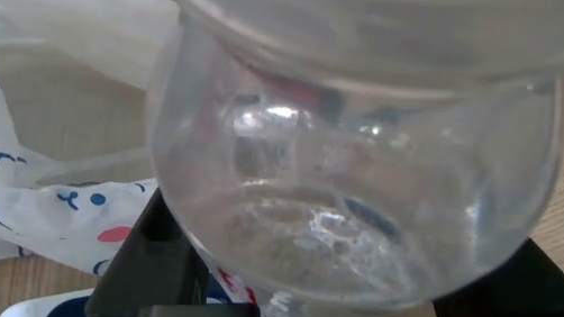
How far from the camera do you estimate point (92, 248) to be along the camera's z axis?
157mm

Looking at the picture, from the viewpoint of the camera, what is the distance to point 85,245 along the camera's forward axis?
15.4 cm

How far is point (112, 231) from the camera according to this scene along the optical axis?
0.154m

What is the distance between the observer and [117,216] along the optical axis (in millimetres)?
153

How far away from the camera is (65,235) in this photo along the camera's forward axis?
0.147m

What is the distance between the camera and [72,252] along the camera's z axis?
0.157 m

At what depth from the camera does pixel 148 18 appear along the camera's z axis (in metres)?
0.259

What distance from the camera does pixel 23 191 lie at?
13.4 cm

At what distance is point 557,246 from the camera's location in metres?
0.250
